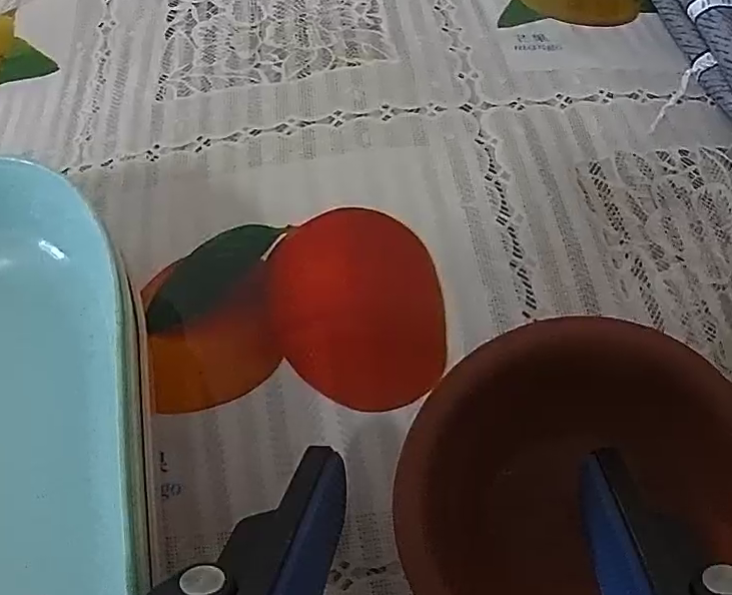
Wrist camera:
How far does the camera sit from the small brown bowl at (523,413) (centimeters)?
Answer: 11.7 centimeters
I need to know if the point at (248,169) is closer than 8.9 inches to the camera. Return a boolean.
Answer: true
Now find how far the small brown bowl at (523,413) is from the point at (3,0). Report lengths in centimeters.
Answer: 27.7 centimeters
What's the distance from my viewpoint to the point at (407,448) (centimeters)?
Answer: 10.7 centimeters
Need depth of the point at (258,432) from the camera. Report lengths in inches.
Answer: 5.4 inches
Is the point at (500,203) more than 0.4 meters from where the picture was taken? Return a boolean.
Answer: false
